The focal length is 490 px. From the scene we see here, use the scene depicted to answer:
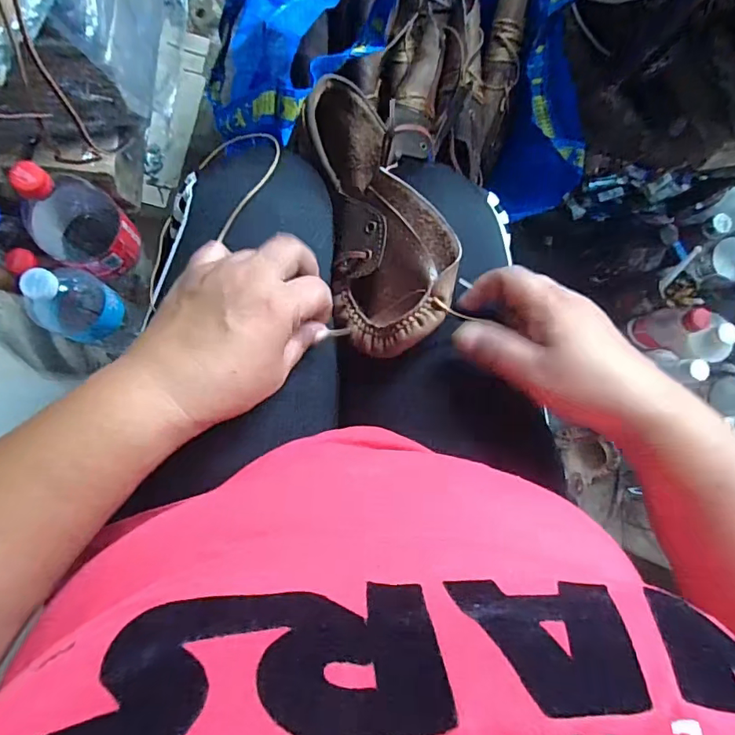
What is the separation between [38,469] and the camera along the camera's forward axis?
0.705 feet

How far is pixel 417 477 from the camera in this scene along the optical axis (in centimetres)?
27.7

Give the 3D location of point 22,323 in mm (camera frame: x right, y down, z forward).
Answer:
(-399, -50, 571)

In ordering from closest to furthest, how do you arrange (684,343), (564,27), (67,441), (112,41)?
(67,441), (112,41), (564,27), (684,343)

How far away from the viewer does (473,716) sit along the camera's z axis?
0.408 feet

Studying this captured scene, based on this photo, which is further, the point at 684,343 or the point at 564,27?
the point at 684,343

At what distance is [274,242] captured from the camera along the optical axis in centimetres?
28.9

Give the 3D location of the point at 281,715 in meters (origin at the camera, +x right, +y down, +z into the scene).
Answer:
(-0.021, 0.085, 0.121)

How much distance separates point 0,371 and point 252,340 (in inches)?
17.15

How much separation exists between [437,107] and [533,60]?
0.119 metres

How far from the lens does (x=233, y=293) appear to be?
26.5 cm

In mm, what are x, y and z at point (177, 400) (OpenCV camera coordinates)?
(-94, 16, 245)

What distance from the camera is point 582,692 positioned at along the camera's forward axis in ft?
0.429

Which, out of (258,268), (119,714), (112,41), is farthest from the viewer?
(112,41)

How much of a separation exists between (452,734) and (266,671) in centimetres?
5.0

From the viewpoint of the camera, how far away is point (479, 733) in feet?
0.402

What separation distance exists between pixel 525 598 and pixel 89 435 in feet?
0.628

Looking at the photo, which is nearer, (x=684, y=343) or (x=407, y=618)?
(x=407, y=618)

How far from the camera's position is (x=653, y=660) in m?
0.141

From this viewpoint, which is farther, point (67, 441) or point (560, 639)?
point (67, 441)

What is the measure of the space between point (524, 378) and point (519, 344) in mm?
20

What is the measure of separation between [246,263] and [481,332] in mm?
146

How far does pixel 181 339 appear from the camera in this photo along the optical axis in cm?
25.7
